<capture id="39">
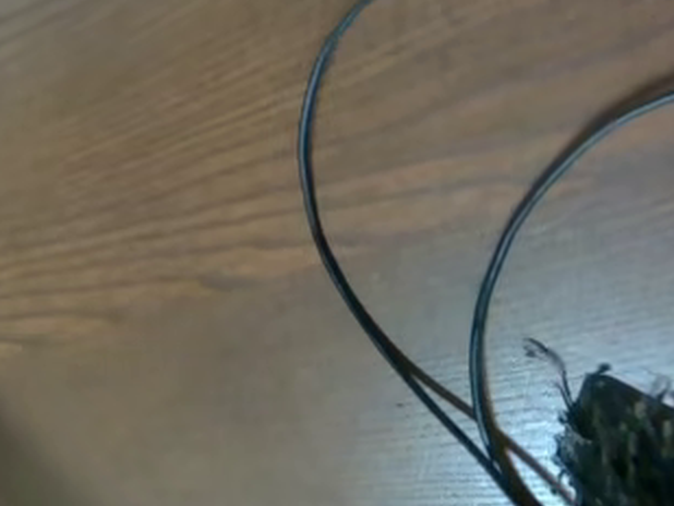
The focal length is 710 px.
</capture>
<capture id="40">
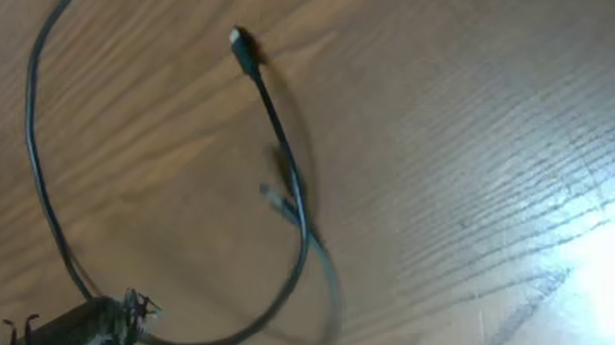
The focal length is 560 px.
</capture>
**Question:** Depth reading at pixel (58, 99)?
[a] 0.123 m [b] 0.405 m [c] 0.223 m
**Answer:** [b]

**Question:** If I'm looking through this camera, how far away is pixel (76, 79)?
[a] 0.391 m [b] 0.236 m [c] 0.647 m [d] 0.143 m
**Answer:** [a]

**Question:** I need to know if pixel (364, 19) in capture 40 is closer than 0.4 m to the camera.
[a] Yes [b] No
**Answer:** [a]

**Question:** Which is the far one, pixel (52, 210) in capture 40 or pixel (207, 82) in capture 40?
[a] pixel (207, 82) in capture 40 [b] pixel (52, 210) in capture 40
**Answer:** [b]

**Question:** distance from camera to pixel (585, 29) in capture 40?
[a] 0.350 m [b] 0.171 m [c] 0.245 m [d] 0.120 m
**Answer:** [c]

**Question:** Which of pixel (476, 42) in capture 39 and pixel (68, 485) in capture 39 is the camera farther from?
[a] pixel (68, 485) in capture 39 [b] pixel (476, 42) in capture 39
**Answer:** [a]

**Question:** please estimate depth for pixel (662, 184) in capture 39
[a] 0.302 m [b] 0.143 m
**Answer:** [a]

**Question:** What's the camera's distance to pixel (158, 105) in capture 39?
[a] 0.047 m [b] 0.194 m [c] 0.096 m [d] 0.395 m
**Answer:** [d]

